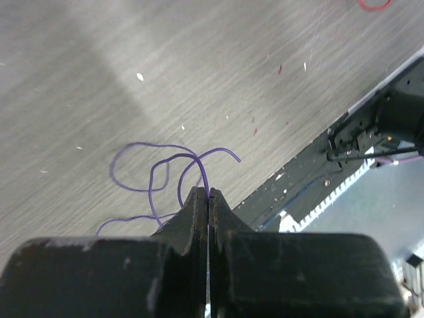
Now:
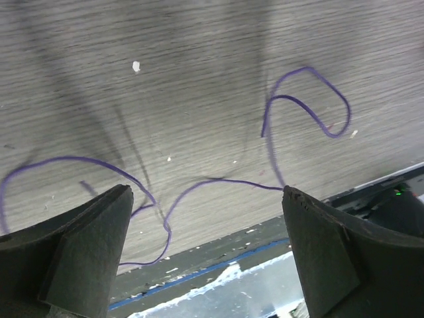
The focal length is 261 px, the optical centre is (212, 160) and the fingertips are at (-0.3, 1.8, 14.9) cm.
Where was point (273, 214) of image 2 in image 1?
[287, 155]
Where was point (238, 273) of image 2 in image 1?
[296, 226]
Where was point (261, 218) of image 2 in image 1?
[279, 162]
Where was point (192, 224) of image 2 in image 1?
[226, 179]
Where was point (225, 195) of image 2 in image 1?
[236, 146]
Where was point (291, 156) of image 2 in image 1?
[266, 100]
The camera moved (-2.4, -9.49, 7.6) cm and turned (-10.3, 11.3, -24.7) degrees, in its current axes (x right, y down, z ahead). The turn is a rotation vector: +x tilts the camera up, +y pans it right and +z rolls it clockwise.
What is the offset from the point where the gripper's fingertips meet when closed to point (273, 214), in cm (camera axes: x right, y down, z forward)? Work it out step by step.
In image 1: (287, 155)
Lens distortion: small
Corrected for the turn = (287, 155) rotated by (10.3, -11.3, 24.7) degrees = (241, 130)
Disparity in y = 130 - 214 = -84 px
Pixels from centre = 130 - 160 = -30 px
Depth = (focal length * move down - pixels from centre * move ahead) / disparity = (261 * (-9.49) - (-30) * 7.6) / (-84) = (-2476.89 - (-228)) / (-84) = -2248.89 / (-84) = 26.8 cm
Right of the camera = (x - centre x) * depth / focal length = (273 - 212) * 26.8 / 261 = 6.3 cm
Down from the camera = (y - centre y) * depth / focal length = (214 - 160) * 26.8 / 261 = 5.5 cm
From the fingertips = (right, down, depth) - fingertips = (6.3, 5.5, 26.8) - (-0.3, 1.8, 14.9) = (6.6, 3.7, 11.9) cm
Would the fingertips close on that exact spot? no
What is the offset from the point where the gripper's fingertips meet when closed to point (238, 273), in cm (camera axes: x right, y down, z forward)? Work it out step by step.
In image 1: (296, 226)
Lens distortion: small
Corrected for the turn = (296, 226) rotated by (10.3, -11.3, 24.7) degrees = (219, 194)
Disparity in y = 194 - 273 = -79 px
Pixels from centre = 194 - 160 = 34 px
Depth = (focal length * move down - pixels from centre * move ahead) / disparity = (261 * (-9.49) - 34 * 7.6) / (-79) = (-2476.89 - 258.4) / (-79) = -2735.29 / (-79) = 34.6 cm
Right of the camera = (x - centre x) * depth / focal length = (238 - 212) * 34.6 / 261 = 3.4 cm
Down from the camera = (y - centre y) * depth / focal length = (273 - 160) * 34.6 / 261 = 15.0 cm
From the fingertips = (right, down, depth) - fingertips = (3.4, 15.0, 34.6) - (-0.3, 1.8, 14.9) = (3.7, 13.2, 19.7) cm
Would the fingertips close on that exact spot? no
